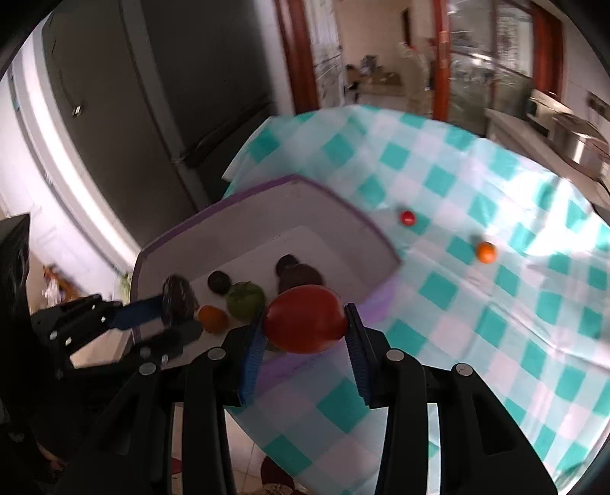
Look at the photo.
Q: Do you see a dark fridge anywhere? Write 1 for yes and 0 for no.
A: 1
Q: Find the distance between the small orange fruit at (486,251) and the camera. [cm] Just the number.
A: 32.8
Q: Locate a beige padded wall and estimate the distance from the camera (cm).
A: Beige padded wall not found.
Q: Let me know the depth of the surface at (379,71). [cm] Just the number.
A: 348.1
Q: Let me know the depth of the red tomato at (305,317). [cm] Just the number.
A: 9.8
